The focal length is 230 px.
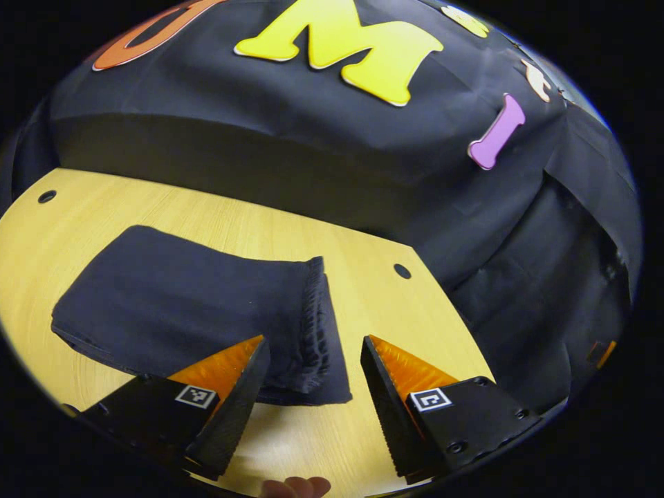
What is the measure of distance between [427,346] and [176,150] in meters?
0.652

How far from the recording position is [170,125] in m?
0.246

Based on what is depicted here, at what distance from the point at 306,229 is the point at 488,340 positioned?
2.766 feet

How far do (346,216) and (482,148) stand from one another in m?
0.438

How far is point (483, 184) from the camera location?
0.529m

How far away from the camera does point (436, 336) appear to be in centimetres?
42.2

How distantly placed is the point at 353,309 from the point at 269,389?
0.753ft

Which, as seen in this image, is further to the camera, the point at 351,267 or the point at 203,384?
the point at 351,267

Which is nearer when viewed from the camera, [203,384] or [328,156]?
[203,384]

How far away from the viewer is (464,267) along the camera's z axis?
2.535ft

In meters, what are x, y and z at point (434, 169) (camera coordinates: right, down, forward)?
(0.245, -0.217, 0.458)

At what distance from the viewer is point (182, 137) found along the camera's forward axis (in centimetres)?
27.4

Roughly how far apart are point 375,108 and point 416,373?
0.438 metres

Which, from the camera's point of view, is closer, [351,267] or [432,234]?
[351,267]

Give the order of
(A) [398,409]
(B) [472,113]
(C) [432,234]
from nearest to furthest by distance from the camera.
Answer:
(A) [398,409] < (B) [472,113] < (C) [432,234]

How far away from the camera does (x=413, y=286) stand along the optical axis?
0.540 metres

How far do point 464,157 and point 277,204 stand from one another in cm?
48.7

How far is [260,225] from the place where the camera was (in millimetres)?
449

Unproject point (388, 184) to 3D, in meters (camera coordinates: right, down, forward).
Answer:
(0.128, -0.166, 0.471)

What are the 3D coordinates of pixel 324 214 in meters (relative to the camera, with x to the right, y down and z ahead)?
(-0.018, -0.092, 0.509)

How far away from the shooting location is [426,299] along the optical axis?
0.525 meters

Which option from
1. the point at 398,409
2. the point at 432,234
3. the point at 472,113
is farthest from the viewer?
the point at 432,234

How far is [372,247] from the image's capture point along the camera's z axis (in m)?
0.589
